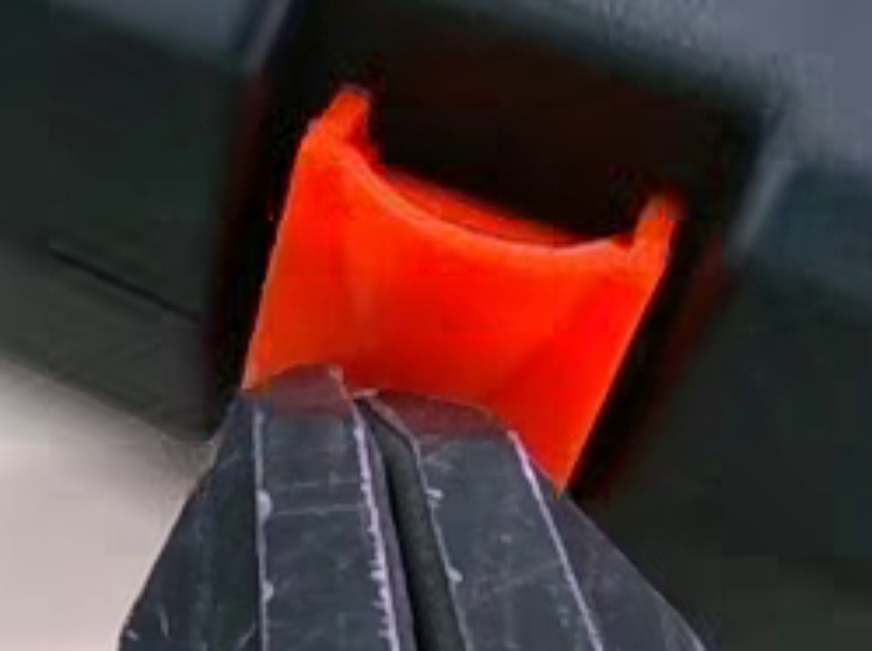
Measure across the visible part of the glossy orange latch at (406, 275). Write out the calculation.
Physical size ≈ 2.7 cm
Opposite edges: (279, 231), (630, 353)
Apparent size = sqrt((630 - 279)^2 + (353 - 231)^2) = 372 px
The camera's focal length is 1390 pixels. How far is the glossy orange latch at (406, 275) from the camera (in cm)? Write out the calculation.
Depth = focal length * physical size / apparent size = 1390 * 2.7 / 372 = 10.1 cm
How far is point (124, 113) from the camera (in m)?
0.11
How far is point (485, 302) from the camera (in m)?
0.10
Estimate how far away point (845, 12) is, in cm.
10.2
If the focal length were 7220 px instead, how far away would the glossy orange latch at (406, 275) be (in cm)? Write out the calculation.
Depth = focal length * physical size / apparent size = 7220 * 2.7 / 372 = 52.4 cm
